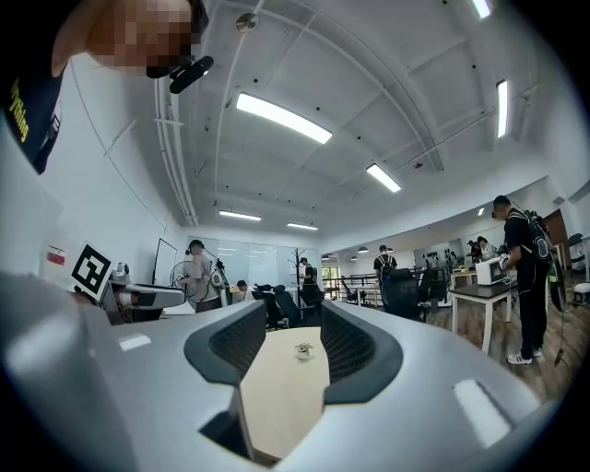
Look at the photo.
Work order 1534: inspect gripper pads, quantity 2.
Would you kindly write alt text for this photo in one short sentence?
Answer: A fisheye view past a gripper's open jaws shows several people in a bright white room.
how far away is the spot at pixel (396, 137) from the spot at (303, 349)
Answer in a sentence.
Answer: The estimated distance from the spot at pixel (396, 137) to the spot at (303, 349) is 3.65 m.
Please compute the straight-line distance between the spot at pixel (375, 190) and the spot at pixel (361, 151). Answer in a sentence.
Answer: distance from the spot at pixel (375, 190) to the spot at pixel (361, 151) is roughly 1.84 m
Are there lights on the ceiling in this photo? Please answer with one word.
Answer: Yes
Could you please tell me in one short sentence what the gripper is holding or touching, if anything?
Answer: The gripper does not appear to be holding anything.
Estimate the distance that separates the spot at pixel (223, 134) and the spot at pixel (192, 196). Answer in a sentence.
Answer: The actual distance between the spot at pixel (223, 134) and the spot at pixel (192, 196) is close to 2.57 m.
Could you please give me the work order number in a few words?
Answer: Work order 1534
